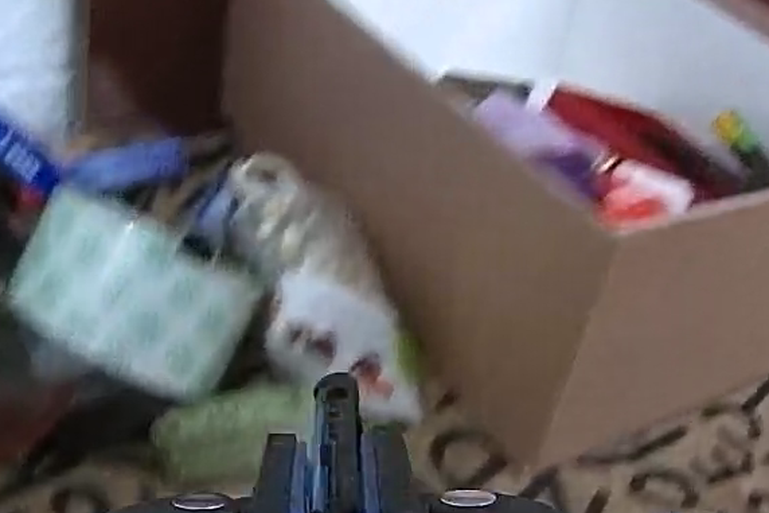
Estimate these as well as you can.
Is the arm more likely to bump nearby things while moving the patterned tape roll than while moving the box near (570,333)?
no
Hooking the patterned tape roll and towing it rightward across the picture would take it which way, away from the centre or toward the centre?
toward the centre
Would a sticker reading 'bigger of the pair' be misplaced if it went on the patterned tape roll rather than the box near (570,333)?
yes
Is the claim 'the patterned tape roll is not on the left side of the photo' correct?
no
